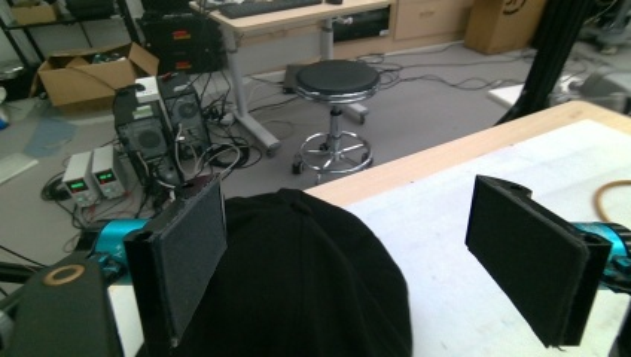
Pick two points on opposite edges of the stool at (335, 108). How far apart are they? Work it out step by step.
True span: about 47.1 cm
Endpoints: (333, 172), (338, 59)
Span in pixels = sqrt((338 - 333)^2 + (172 - 59)^2) = 113 px
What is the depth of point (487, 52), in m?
2.697
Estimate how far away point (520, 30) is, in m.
2.646
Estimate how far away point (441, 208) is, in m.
0.417
